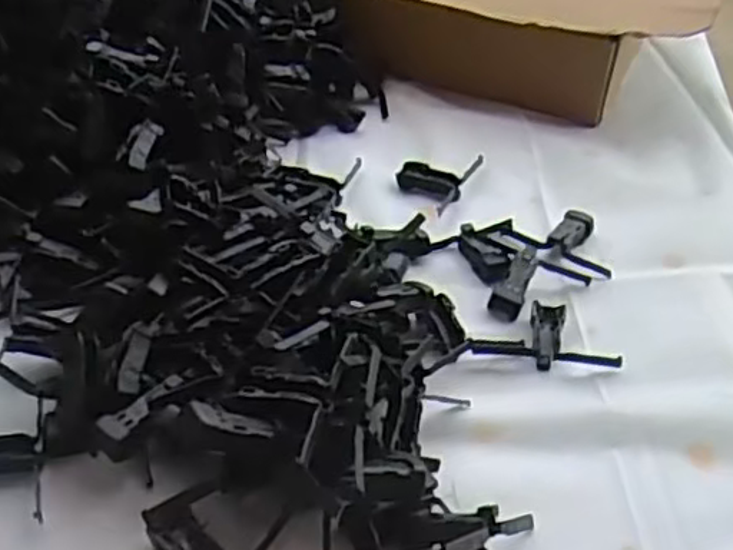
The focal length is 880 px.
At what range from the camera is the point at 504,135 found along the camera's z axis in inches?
27.72

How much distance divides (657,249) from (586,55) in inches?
7.54

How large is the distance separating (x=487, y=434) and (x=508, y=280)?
0.388ft

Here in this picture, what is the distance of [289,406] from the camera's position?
392 millimetres

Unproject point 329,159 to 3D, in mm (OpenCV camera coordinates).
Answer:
(-27, -87, 667)

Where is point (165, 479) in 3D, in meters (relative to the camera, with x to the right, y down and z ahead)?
(-0.097, 0.099, 0.432)

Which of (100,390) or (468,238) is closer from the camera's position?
(100,390)

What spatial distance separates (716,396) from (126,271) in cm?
34.4

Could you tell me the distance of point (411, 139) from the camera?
0.696 m

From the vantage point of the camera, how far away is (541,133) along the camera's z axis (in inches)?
27.87

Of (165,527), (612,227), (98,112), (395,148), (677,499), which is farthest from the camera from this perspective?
(395,148)

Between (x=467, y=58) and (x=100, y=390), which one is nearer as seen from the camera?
(x=100, y=390)

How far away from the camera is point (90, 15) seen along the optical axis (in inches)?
23.85

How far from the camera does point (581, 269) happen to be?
567 millimetres

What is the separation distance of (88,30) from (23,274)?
0.603 ft

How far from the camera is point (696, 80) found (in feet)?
2.519

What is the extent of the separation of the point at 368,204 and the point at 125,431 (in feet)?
0.888

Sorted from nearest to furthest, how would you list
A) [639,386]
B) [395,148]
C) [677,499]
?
[677,499] < [639,386] < [395,148]

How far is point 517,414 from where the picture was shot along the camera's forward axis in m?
0.472

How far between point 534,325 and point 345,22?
13.91 inches

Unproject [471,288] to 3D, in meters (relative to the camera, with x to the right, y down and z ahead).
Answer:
(0.067, 0.009, 0.557)

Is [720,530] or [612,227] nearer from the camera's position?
[720,530]

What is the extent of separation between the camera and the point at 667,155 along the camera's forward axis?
2.239ft
